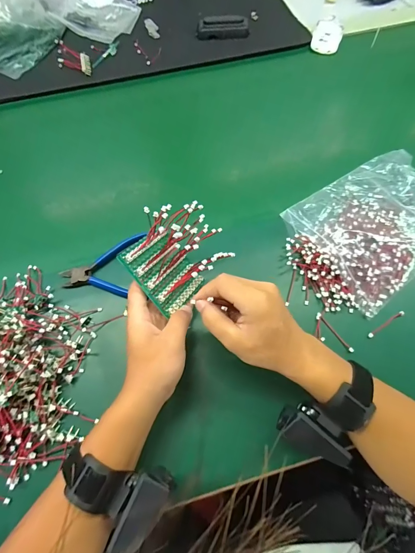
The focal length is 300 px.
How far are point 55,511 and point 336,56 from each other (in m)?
0.851

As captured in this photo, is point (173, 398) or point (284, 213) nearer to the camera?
point (173, 398)

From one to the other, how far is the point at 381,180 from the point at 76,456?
517 mm

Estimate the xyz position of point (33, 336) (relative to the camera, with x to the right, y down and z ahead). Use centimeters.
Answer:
(-20.3, 7.0, 35.2)

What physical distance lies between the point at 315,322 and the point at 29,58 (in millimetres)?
755

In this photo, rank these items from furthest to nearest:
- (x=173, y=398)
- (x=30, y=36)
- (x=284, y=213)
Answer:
(x=30, y=36) > (x=284, y=213) > (x=173, y=398)

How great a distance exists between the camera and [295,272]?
39.7cm

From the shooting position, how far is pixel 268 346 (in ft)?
0.892

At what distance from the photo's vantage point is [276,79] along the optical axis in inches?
24.32

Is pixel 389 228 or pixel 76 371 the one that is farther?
pixel 389 228

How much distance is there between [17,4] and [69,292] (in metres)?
0.630

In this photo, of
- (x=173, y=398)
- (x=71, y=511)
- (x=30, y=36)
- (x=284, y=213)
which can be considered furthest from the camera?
(x=30, y=36)

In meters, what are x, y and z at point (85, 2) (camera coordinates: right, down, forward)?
(-0.283, -0.637, 0.701)

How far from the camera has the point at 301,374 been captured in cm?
27.7

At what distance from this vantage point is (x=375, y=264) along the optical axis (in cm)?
38.3

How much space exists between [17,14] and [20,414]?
2.427 ft

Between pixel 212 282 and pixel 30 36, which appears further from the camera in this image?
pixel 30 36

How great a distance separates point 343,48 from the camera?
0.629 m

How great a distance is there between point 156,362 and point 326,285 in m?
0.232

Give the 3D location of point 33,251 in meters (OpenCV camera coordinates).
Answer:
(-0.569, -0.083, 0.986)

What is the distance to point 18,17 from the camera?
59.8 cm

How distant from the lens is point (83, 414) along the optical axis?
335mm

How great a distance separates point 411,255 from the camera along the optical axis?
1.309 ft
